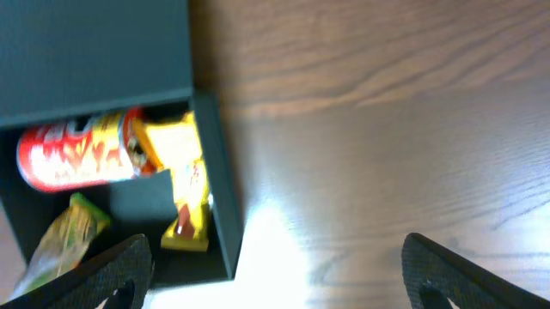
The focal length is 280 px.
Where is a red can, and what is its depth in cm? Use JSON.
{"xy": [73, 154], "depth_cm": 24.8}
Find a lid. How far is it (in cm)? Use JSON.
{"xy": [96, 57], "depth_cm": 23.6}
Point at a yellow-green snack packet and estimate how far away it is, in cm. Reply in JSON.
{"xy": [75, 227], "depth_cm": 29.2}
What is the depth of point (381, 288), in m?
0.361
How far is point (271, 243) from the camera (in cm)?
34.7
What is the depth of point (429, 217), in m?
0.337
